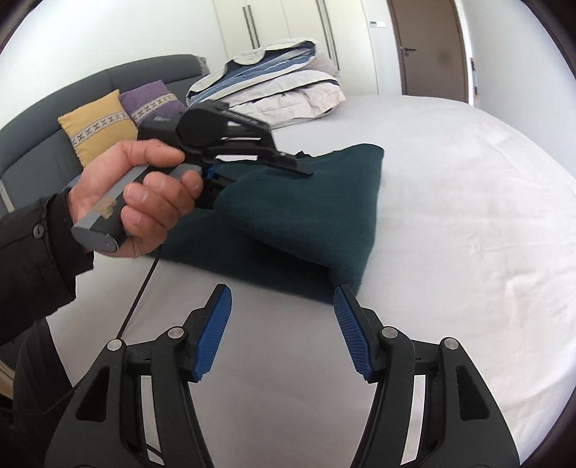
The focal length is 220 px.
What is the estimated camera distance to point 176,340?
71 millimetres

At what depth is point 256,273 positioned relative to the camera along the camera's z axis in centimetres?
24.3

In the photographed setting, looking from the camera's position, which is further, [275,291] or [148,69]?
[148,69]

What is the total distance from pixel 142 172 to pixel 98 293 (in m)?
0.258

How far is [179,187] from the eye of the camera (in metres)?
0.172

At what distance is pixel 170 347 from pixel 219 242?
227 millimetres

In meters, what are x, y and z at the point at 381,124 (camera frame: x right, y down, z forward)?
(0.303, -0.349, 0.583)

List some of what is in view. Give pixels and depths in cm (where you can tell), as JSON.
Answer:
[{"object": "dark green garment", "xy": [310, 212]}, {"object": "grey headboard", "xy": [54, 112]}, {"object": "white bed sheet", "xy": [468, 216], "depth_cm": 24.1}]

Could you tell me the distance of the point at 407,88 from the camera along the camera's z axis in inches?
73.85

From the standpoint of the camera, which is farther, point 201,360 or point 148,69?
point 148,69

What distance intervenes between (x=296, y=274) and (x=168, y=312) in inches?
6.07

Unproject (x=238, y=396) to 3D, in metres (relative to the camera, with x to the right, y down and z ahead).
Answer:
(-0.037, 0.132, 0.146)

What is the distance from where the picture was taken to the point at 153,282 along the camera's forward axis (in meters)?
0.260

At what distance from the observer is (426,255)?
0.216 m

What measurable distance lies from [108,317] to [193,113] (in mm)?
290

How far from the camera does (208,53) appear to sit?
1857mm

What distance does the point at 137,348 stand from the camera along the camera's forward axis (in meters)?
0.067

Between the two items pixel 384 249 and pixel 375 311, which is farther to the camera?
pixel 384 249
